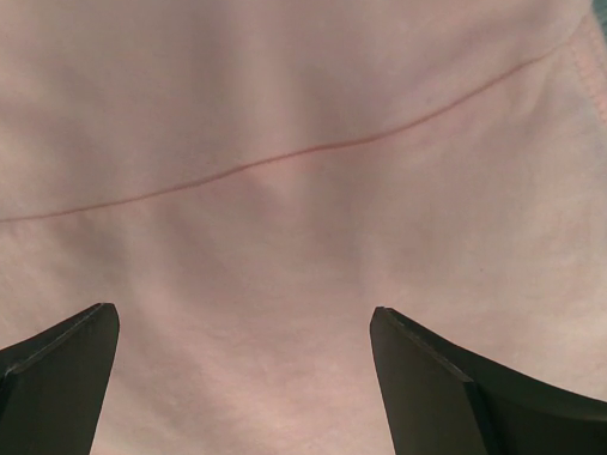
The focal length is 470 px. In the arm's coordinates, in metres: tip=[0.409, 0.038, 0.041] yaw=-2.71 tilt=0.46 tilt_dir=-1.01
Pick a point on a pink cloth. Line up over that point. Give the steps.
Pink cloth: pixel (254, 158)
Going straight down, the gripper lands at: (246, 280)
Offset right in the picture ~ 0.002 m
Offset up in the picture ~ 0.045 m
Picture right, in the arm's axes = (cos(yaw), sin(yaw)) = (cos(-2.71), sin(-2.71)) = (-0.908, -0.418)
Picture up, in the arm's axes = (-sin(yaw), cos(yaw)) = (0.418, -0.908)
Move = offset right * picture right + offset up * picture up = 0.002 * (-0.908, -0.418) + 0.045 * (0.418, -0.908) = (0.017, -0.042) m
Target = tip + move = (0.409, 0.038) + (0.017, -0.042) = (0.426, -0.004) m
Distance to move = sqrt(0.017**2 + (-0.042)**2) = 0.045 m
Lined up already (within 0.02 m)? 0.045 >= 0.02, so no
